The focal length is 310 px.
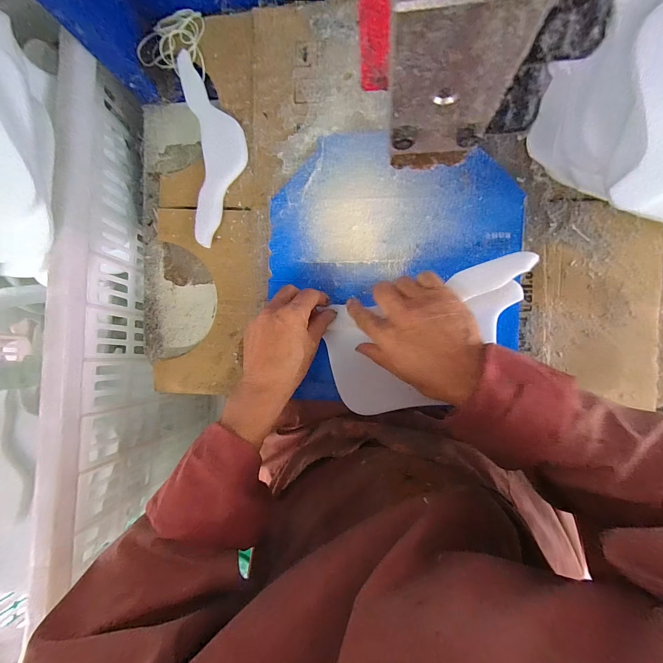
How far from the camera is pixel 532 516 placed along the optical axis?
351mm

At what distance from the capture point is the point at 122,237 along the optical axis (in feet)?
1.408

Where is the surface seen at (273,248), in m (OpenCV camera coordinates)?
(-0.075, -0.106, 0.399)

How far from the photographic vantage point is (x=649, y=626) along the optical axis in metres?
0.150

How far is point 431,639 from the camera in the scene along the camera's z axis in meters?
0.162

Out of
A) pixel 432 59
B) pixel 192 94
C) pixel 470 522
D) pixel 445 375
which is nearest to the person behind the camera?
pixel 432 59

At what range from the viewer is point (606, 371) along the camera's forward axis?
0.355m

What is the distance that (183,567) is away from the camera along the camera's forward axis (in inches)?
9.92

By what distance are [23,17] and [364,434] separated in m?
0.743

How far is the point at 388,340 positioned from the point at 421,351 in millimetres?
32

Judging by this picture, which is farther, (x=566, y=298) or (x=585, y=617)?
(x=566, y=298)

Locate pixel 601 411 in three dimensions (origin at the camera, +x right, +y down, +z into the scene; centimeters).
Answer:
(20.2, 6.0, 23.4)

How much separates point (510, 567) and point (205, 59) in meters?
0.626

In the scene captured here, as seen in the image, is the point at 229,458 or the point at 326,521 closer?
the point at 229,458

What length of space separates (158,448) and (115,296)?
241 mm

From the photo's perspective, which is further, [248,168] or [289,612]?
[248,168]

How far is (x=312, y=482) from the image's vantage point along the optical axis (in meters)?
0.382

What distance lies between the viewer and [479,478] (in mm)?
347

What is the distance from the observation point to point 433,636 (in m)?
0.163

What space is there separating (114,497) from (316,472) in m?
0.268

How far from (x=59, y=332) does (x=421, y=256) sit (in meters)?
0.392

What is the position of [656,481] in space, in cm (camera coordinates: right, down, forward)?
(21.5, 9.9, 20.7)

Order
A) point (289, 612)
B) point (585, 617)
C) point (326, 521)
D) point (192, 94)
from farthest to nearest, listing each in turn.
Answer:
1. point (192, 94)
2. point (326, 521)
3. point (289, 612)
4. point (585, 617)
